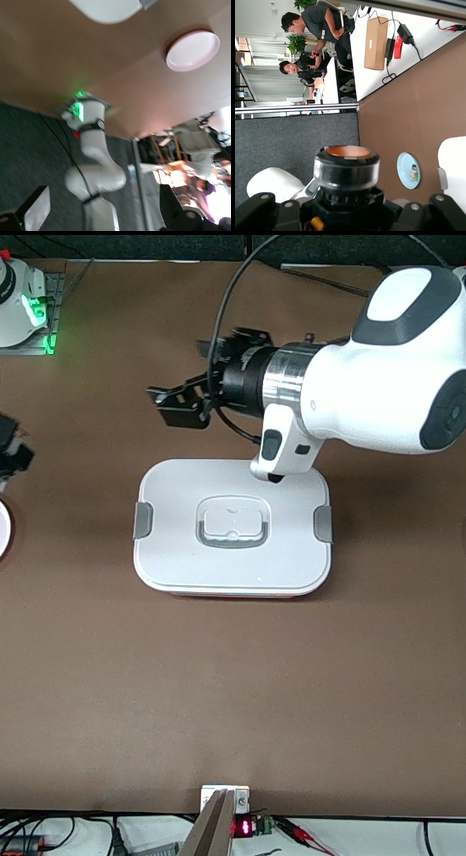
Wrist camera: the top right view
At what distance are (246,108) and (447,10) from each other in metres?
1.326

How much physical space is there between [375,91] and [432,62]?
1.812ft

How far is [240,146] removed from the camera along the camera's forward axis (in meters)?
1.429

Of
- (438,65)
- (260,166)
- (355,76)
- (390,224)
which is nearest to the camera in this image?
(390,224)

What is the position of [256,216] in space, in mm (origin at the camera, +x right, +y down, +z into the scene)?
(-46, 50, 102)

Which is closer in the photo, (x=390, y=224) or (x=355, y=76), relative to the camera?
(x=390, y=224)

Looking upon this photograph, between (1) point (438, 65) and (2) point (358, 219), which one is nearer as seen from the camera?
(2) point (358, 219)

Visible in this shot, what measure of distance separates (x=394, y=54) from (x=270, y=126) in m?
1.011

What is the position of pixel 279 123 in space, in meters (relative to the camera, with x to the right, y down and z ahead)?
(-0.519, 0.062, 1.512)

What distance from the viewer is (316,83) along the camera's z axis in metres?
2.989

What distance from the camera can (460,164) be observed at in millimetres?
513

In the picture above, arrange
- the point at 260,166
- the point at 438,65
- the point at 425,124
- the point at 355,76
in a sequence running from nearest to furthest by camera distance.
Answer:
1. the point at 438,65
2. the point at 425,124
3. the point at 260,166
4. the point at 355,76

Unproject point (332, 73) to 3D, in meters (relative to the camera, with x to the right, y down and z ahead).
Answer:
(-0.216, -0.514, 2.439)

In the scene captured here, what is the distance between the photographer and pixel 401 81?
1.028 m

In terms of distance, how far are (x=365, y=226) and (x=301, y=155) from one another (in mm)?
1479

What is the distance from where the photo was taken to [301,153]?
59.83 inches

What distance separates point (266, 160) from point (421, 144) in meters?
1.088

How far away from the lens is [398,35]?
3.355 feet

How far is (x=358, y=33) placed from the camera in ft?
5.030

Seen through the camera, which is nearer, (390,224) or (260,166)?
(390,224)

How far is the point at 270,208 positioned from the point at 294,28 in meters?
2.809

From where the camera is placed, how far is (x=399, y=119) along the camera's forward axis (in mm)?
1062

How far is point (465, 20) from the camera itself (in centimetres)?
50.7
